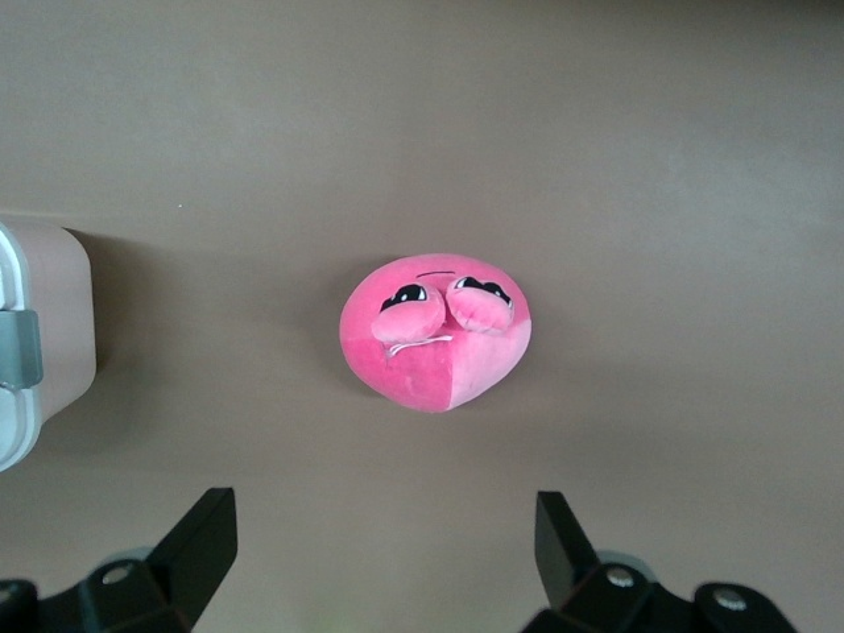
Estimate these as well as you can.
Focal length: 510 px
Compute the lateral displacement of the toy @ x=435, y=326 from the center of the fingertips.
Right by 2.1 cm
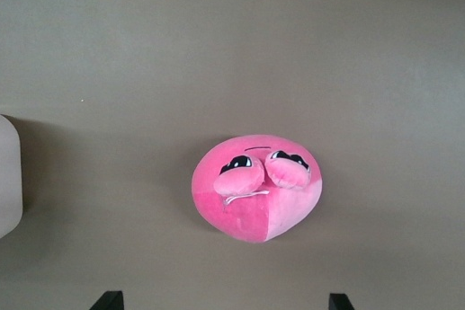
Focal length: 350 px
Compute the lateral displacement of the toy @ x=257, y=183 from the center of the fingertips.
Right by 1.8 cm
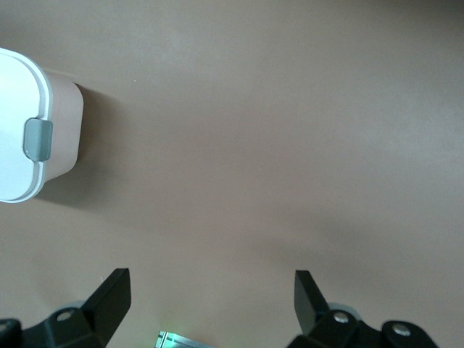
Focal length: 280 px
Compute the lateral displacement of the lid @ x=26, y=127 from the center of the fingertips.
Left by 30.1 cm
